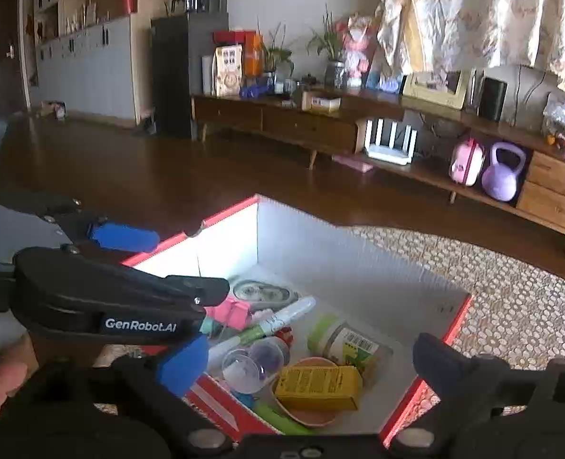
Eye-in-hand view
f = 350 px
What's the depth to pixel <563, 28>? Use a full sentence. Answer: The depth of pixel <563, 28> is 100.4 cm.
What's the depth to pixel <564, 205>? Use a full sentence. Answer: The depth of pixel <564, 205> is 120.3 cm.
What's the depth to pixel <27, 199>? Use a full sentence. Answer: The depth of pixel <27, 199> is 18.4 cm.
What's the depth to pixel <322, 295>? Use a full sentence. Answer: The depth of pixel <322, 295> is 42.8 cm.
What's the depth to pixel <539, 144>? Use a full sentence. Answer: The depth of pixel <539, 144> is 125.8 cm.
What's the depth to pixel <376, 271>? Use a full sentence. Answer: The depth of pixel <376, 271> is 36.1 cm.
